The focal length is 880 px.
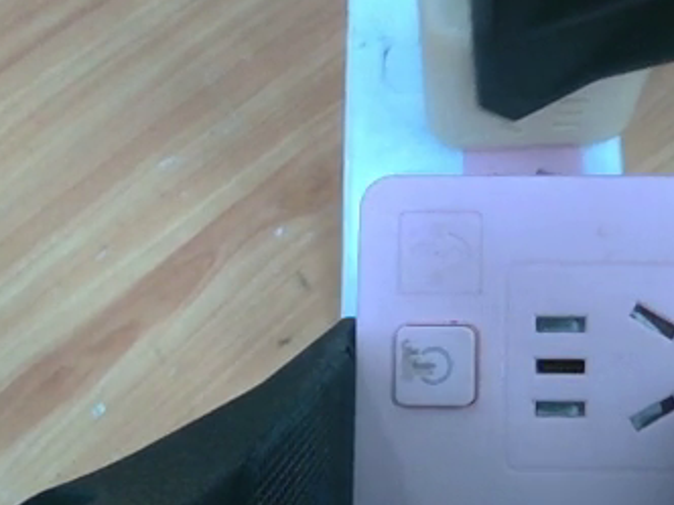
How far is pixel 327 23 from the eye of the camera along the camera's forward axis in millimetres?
295

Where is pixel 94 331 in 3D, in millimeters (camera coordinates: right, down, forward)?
(-66, 22, 272)

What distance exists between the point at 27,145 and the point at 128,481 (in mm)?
220

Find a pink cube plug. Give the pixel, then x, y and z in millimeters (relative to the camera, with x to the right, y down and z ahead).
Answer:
(547, 364), at (30, 16, 125)

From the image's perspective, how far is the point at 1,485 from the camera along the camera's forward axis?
26.3 cm

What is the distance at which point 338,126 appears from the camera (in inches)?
11.17

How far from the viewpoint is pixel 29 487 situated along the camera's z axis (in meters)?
0.262

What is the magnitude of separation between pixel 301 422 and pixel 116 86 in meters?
0.208

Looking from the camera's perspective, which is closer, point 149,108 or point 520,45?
point 520,45

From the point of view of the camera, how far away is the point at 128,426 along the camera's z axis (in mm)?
264

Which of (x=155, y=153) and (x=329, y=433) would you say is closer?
(x=329, y=433)

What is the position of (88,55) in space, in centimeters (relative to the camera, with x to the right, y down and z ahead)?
(-7.5, -6.2, 29.8)

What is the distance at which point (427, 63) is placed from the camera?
0.702 feet

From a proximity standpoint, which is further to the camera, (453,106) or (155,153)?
(155,153)

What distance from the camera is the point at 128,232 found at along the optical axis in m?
0.280

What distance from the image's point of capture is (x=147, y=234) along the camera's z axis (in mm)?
279

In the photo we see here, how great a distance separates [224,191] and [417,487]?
169 mm

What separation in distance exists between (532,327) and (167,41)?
0.669ft
